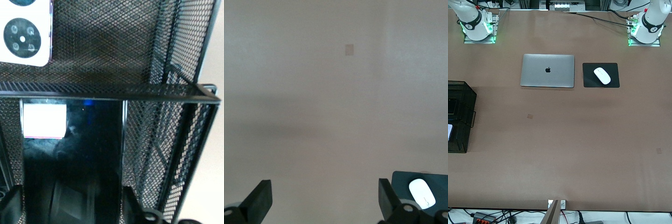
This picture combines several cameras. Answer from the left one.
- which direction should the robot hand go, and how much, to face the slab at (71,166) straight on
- 0.001 m to the left / 0.029 m up
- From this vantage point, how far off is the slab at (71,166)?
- around 0.144 m
